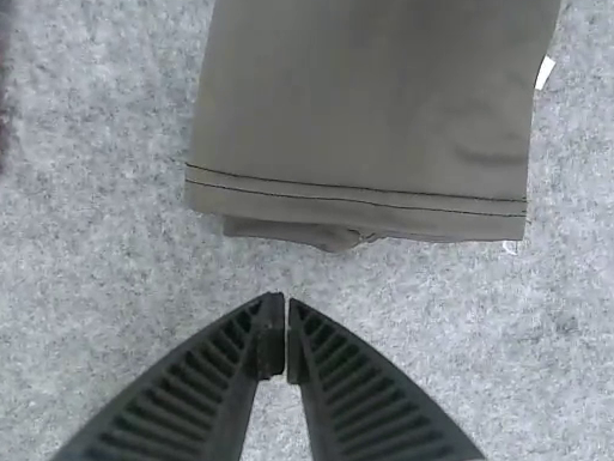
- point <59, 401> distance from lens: 10.7 in
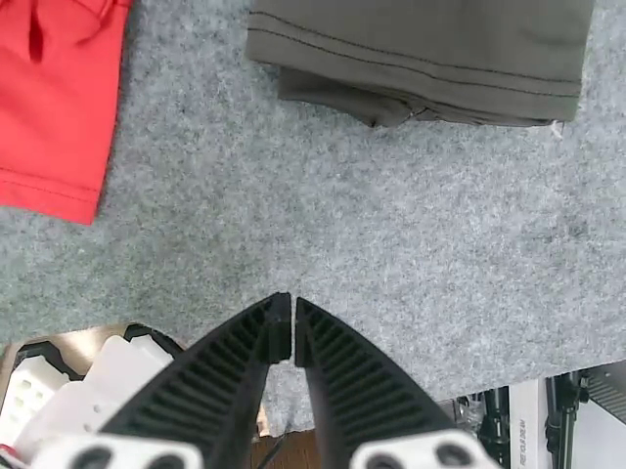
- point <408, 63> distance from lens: 8.0 in
